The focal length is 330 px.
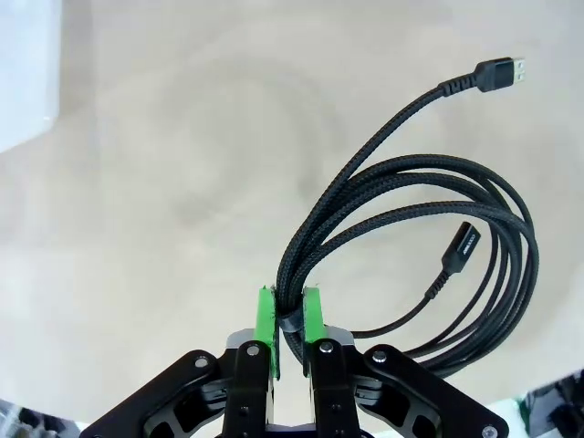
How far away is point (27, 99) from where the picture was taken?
0.192 m

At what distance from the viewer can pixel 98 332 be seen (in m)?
0.287

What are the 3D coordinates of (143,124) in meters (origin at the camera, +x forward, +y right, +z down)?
(0.222, -0.110, -0.075)

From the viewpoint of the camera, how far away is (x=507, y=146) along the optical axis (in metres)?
0.242

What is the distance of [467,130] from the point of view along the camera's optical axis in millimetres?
236

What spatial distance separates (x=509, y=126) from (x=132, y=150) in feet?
1.027

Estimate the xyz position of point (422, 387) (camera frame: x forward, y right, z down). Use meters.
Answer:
(0.085, 0.039, 0.048)

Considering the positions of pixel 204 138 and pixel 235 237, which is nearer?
pixel 204 138

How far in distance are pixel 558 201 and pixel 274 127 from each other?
0.298m

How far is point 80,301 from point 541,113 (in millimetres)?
477

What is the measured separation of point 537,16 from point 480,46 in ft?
0.292

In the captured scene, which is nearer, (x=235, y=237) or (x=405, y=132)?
(x=405, y=132)

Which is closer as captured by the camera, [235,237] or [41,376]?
[235,237]

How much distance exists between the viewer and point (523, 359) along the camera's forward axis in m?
0.345

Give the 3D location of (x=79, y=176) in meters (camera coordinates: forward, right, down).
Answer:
(0.232, -0.174, -0.040)

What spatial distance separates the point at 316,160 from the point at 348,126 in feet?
0.113

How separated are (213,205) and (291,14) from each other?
15.4cm

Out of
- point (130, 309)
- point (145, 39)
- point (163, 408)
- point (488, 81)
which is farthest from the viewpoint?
point (130, 309)

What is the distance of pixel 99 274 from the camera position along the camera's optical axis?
0.264m

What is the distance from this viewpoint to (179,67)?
0.209m

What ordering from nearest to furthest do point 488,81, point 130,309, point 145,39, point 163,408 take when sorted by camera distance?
point 163,408 → point 488,81 → point 145,39 → point 130,309

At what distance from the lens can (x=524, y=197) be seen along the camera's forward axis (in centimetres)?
26.0

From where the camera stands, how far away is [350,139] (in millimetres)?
235
